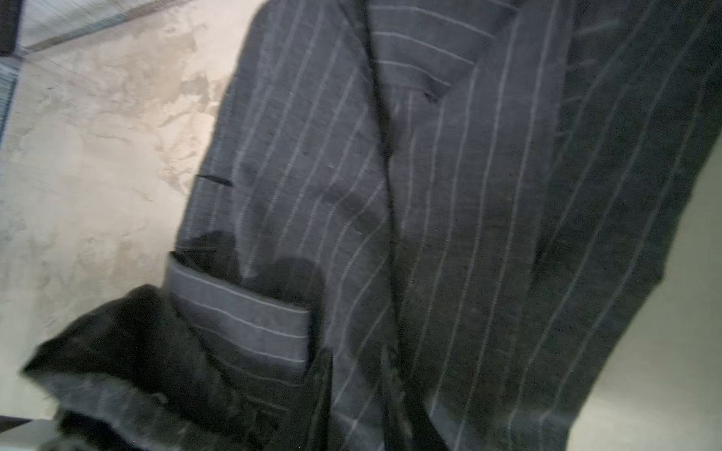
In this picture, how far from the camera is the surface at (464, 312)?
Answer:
10.3cm
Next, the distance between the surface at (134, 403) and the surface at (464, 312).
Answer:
13.4cm
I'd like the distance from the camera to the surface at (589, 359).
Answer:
9.6cm
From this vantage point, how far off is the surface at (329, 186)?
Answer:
13.0cm
